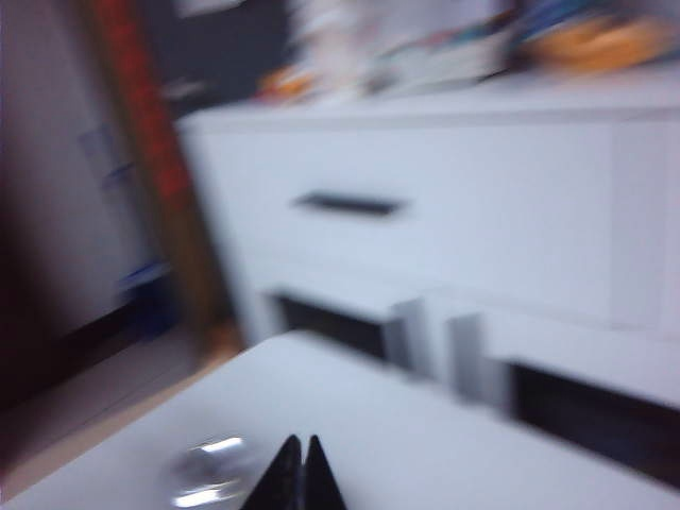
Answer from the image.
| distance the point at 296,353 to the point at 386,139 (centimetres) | 32.2 |
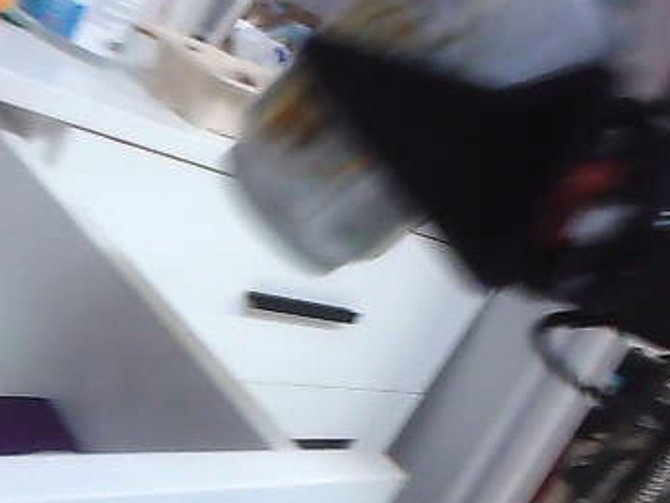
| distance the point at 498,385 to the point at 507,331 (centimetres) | 6.7 |
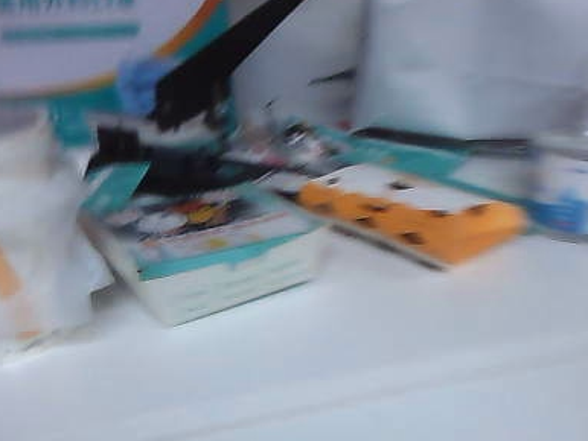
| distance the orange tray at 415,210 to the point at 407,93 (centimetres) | 23.2 |
